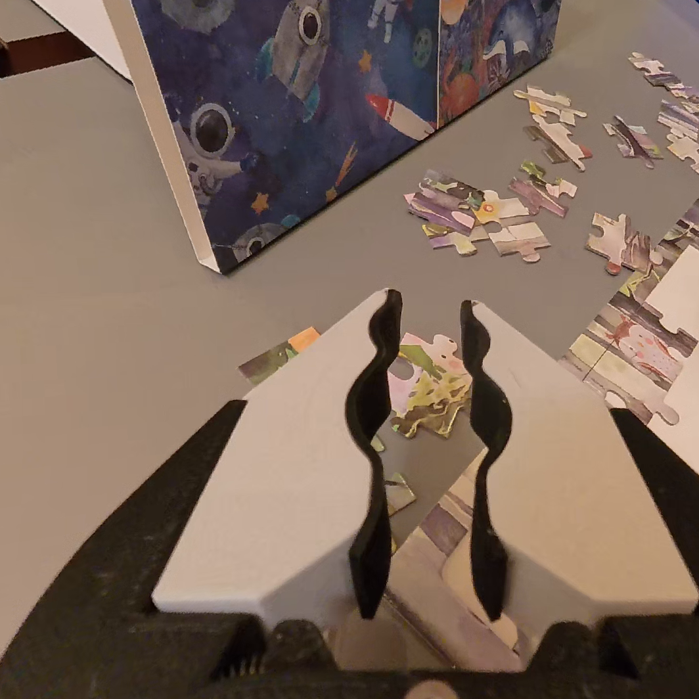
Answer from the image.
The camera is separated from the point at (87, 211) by 22 cm.
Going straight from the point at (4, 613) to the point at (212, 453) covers 10 cm.
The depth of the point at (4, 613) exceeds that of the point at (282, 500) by 7 cm.
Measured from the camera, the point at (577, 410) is 9 cm away.
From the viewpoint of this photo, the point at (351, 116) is 23 cm away.
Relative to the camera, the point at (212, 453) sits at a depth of 9 cm.
